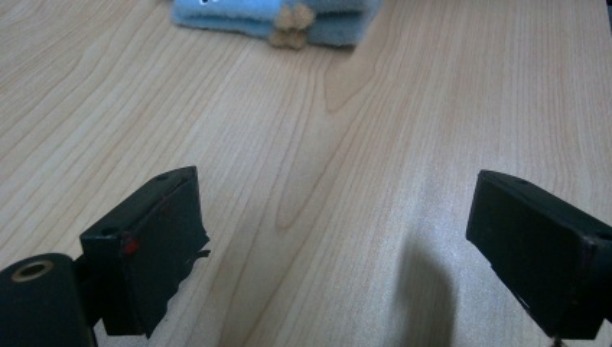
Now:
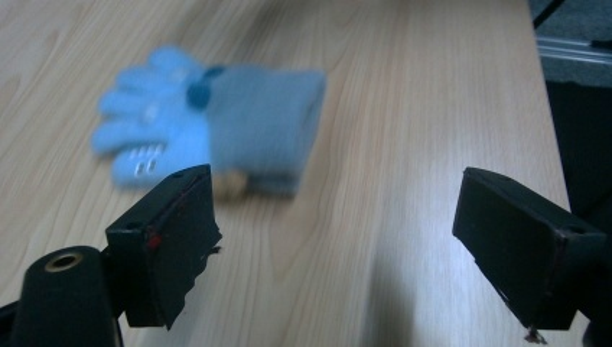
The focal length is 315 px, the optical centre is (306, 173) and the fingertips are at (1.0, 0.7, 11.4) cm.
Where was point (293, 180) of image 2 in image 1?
[362, 16]
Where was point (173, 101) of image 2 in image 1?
out of view
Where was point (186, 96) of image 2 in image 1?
out of view
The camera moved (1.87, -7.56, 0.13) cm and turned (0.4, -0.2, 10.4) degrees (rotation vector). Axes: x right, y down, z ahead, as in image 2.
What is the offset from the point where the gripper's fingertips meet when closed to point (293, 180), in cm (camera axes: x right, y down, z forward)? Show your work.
Match in image 1: (362, 16)
Lens distortion: small
Corrected for the turn = (362, 16) rotated by (-0.4, 0.2, -10.4) degrees = (334, 11)
Parallax in y = 11 - 180 = -169 px
Pixels from centre = 11 - 173 = -162 px
Depth = (focal length × move down - pixels from centre × move ahead) / parallax = (315 × (-7.56) - (-162) × 0.13) / (-169) = (-2381.4 - (-21.06)) / (-169) = -2360.34 / (-169) = 14.0 cm
Right of the camera = (x - centre x) × depth / focal length = (293 - 306) × 14.0 / 315 = -0.6 cm
Down from the camera = (y - centre y) × depth / focal length = (180 - 173) × 14.0 / 315 = 0.3 cm
Offset = (right, down, depth) - fingertips = (-0.6, 0.3, 14.0) - (1.0, 0.7, 11.4) = (-1.6, -0.4, 2.6) cm
If I closed now, would that point be between the fingertips? no
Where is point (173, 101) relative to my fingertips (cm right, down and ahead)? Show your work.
Match in image 1: out of view, so can't triangulate
Depth ≈ 17.8 cm
Right of the camera = (x - centre x) × depth / focal length = (173 - 306) × 17.8 / 315 = -7.5 cm
Down from the camera = (y - centre y) × depth / focal length = (101 - 173) × 17.8 / 315 = -4.1 cm
Offset = (right, down, depth) - fingertips = (-7.5, -4.1, 17.8) - (1.0, 0.7, 11.4) = (-8.5, -4.8, 6.4) cm
If I closed now, would that point be between the fingertips? no
